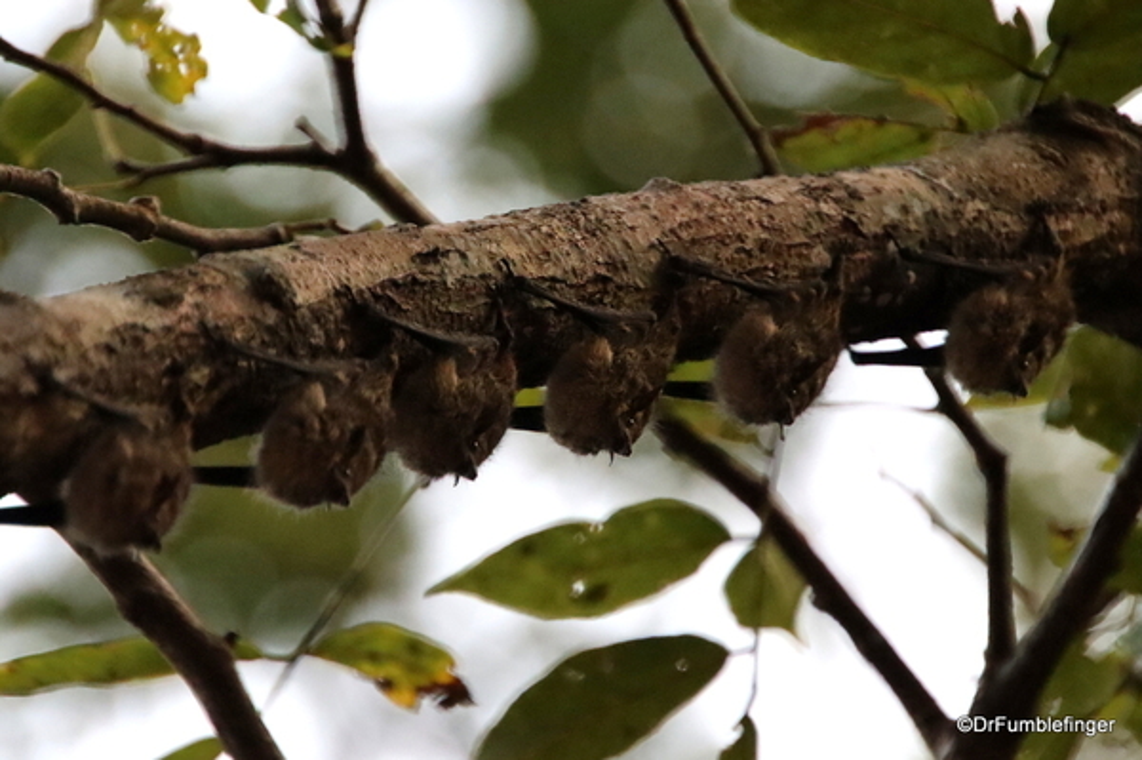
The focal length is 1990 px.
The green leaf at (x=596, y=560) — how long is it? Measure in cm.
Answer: Approx. 8.9 centimetres.
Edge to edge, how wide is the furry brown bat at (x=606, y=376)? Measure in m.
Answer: Approx. 0.034 metres.
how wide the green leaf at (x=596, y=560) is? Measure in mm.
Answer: Approx. 27 millimetres.
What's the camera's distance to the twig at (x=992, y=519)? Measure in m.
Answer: Approx. 0.599 metres.
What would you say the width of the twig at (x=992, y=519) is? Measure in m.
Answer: Approx. 0.006 metres.
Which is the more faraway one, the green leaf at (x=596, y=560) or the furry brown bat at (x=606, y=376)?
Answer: The green leaf.
